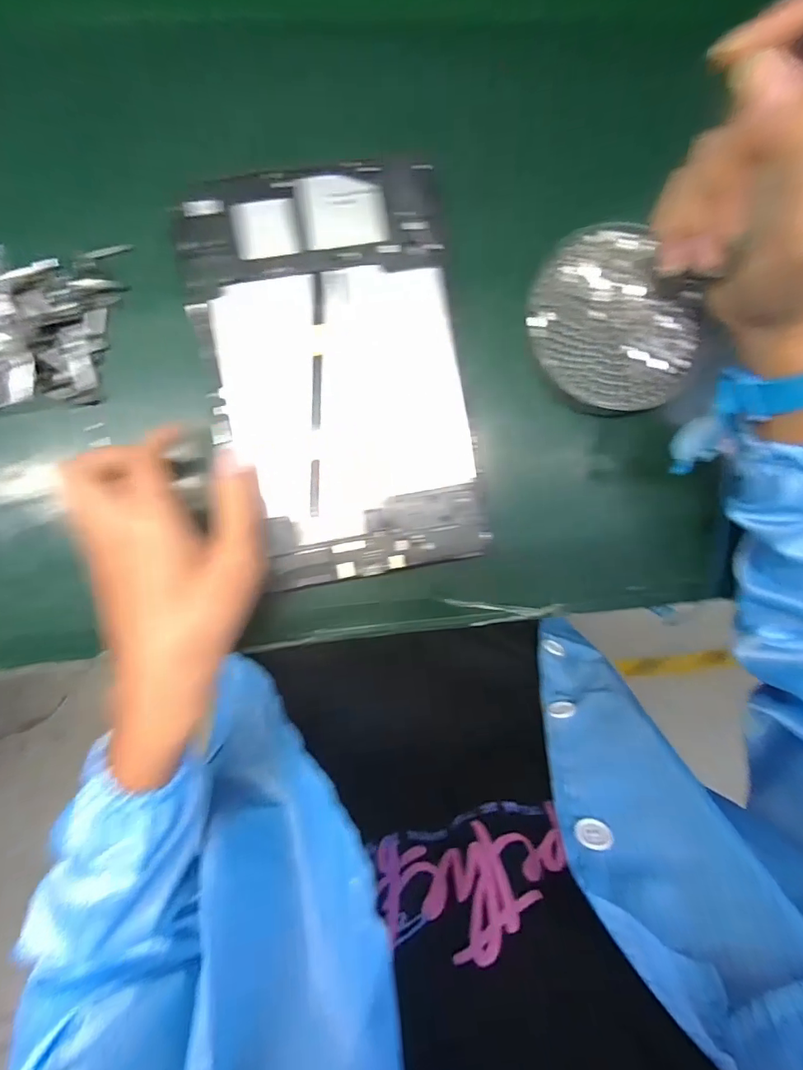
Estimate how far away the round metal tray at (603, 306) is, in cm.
31.6
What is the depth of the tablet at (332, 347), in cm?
29.9
